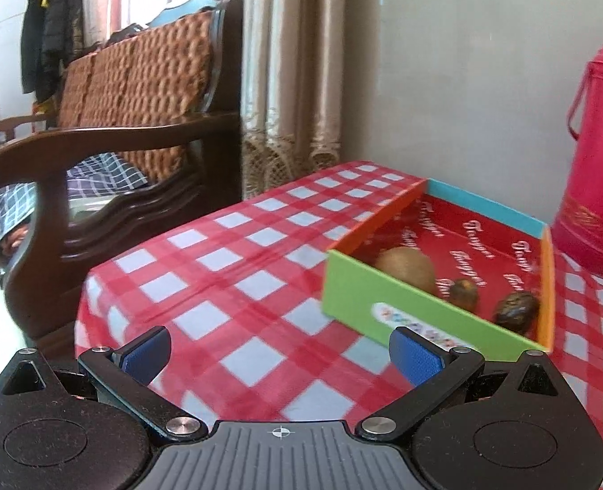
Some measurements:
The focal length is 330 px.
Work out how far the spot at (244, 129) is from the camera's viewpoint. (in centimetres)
65.3

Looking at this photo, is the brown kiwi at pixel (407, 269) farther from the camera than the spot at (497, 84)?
No

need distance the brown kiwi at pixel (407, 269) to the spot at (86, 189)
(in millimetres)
759

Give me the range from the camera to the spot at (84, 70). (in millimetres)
1209

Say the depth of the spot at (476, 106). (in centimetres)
50.0

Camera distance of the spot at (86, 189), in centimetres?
68.3

